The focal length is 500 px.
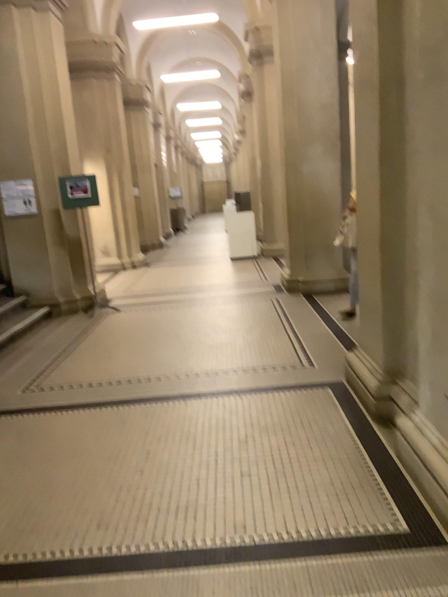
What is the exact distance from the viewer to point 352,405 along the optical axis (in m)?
3.33

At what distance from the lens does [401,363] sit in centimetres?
281

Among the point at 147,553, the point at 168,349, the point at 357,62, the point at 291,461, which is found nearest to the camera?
the point at 147,553

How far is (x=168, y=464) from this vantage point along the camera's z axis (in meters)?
2.76

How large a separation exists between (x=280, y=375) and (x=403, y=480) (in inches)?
63.0

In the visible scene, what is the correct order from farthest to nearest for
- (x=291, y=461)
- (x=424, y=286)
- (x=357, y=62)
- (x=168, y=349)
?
(x=168, y=349) > (x=357, y=62) > (x=291, y=461) > (x=424, y=286)

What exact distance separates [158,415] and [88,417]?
0.50 meters

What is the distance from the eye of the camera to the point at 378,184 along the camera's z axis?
2.94 meters

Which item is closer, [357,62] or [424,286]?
[424,286]

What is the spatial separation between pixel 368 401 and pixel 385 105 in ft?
5.95

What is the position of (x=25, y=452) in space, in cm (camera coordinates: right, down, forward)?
(-122, 95, 305)

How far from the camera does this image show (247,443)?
9.61 ft

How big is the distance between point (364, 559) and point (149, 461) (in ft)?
4.24

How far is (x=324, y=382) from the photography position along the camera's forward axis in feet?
12.3

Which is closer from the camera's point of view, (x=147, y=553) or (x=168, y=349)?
(x=147, y=553)

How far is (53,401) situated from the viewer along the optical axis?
3812 mm

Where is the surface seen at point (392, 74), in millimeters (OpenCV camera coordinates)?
(903, -1201, 2697)

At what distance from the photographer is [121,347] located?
4984 millimetres

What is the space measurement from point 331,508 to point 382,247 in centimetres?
151

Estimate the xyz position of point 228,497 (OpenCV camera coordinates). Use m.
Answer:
(0.02, 0.97, 2.41)

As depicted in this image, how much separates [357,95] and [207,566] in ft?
9.00

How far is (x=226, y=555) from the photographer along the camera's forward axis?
2023 mm
